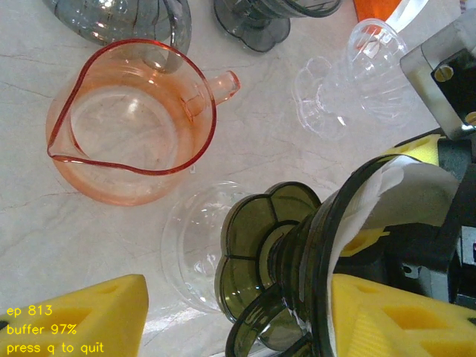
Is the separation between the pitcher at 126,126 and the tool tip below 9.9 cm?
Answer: No
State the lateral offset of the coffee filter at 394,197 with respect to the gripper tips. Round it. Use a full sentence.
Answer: Centering the tool tip on the coffee filter at 394,197 calls for a sideways translation of 7 cm to the right.
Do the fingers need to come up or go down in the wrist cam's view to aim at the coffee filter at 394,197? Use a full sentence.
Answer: In this camera frame, the fingers aim at the coffee filter at 394,197 once they move up.
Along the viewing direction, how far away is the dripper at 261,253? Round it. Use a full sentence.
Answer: Judging by eye, the dripper at 261,253 is 17 cm from the camera.
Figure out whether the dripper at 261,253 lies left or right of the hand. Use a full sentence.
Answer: Compared with the jaws, the dripper at 261,253 is off to the right.
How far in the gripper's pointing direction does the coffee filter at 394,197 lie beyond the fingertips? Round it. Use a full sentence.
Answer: Along where the gripper points, the separation between its tips and the coffee filter at 394,197 is 4 cm.
